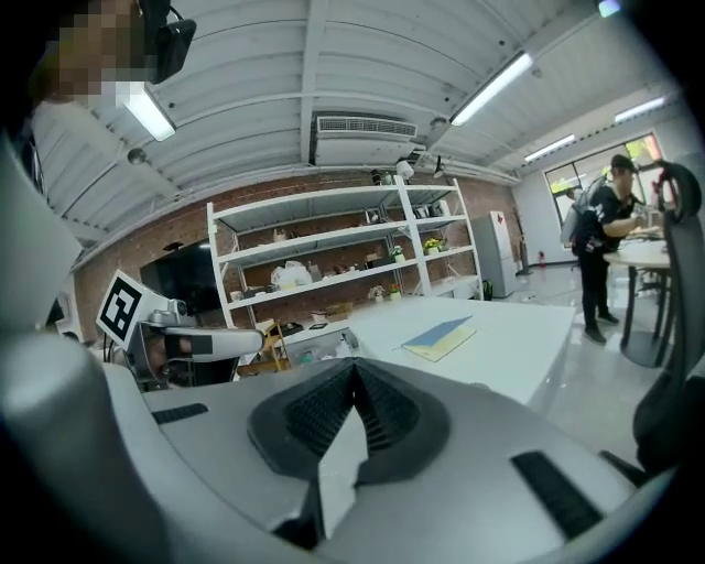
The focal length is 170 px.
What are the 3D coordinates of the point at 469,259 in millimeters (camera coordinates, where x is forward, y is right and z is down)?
(2864, 2242, -359)

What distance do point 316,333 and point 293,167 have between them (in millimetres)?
2092

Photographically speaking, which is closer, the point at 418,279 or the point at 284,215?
the point at 284,215

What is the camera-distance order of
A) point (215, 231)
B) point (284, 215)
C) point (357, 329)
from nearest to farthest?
point (357, 329)
point (215, 231)
point (284, 215)

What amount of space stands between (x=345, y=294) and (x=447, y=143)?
3.236 metres

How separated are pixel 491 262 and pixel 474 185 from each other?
6.705 ft

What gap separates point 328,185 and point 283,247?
1335 millimetres

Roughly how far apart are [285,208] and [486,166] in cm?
433.8

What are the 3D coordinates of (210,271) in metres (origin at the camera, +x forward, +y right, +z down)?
(1.412, -1.490, -0.065)

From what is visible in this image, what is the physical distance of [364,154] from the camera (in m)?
2.003

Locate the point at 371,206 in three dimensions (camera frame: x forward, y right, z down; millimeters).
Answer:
(2235, 240, -1005)

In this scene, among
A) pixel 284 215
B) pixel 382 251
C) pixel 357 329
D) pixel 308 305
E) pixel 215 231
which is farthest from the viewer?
pixel 382 251

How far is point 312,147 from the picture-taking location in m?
1.815

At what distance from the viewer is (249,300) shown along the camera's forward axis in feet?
4.333

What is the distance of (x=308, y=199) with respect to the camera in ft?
5.058

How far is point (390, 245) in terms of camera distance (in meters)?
2.315

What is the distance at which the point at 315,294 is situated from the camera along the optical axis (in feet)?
6.890

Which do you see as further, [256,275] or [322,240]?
[256,275]

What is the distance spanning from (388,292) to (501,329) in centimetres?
192.8

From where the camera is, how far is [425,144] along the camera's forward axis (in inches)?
86.71

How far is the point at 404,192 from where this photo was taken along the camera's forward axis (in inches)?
68.47

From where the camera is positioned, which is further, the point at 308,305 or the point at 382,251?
the point at 382,251

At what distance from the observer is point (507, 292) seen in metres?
2.310
